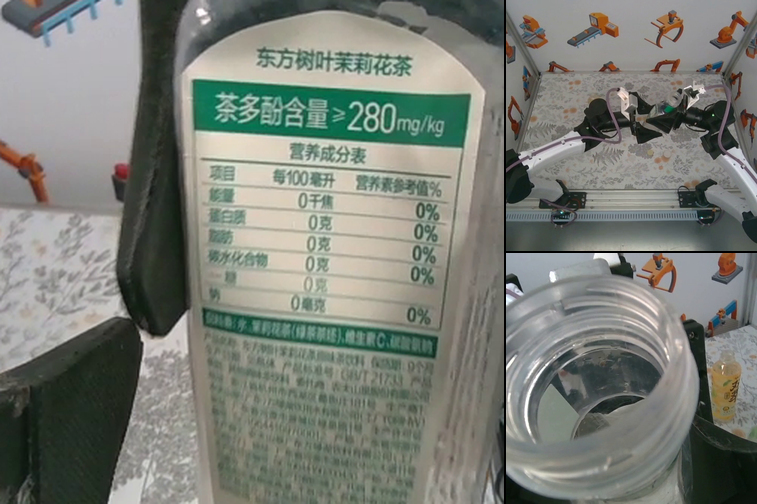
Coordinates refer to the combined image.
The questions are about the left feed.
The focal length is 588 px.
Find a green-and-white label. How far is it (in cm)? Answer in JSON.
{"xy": [341, 271], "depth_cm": 8.6}
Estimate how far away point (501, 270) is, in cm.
8.1
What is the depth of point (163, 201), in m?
0.088
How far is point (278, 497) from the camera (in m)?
0.104
